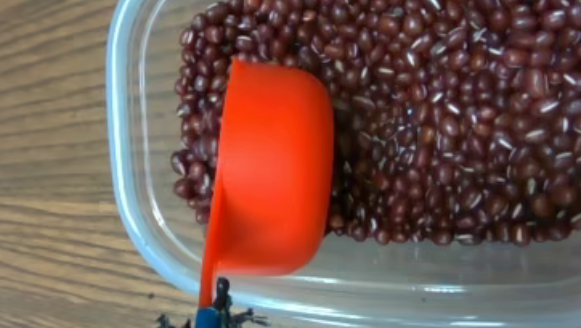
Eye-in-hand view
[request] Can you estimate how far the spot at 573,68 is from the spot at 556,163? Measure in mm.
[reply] Roughly 28 mm.
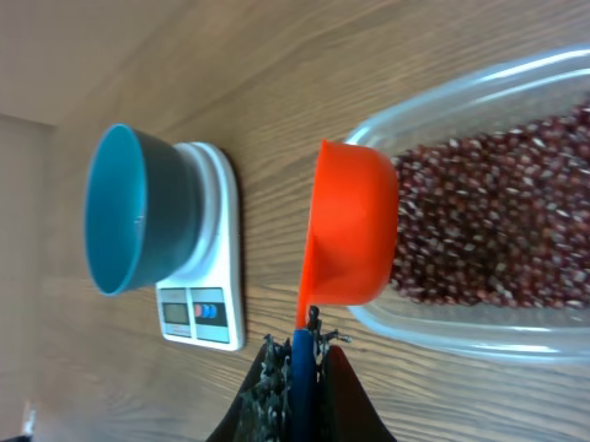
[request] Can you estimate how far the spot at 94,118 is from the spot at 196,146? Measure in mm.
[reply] Roughly 486 mm.
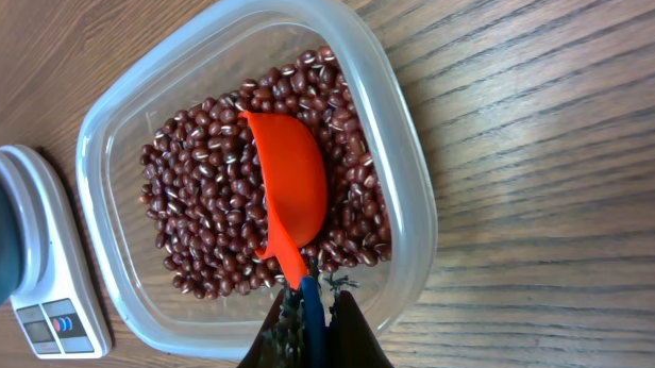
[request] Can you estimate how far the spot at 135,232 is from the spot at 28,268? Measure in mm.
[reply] Roughly 117 mm.
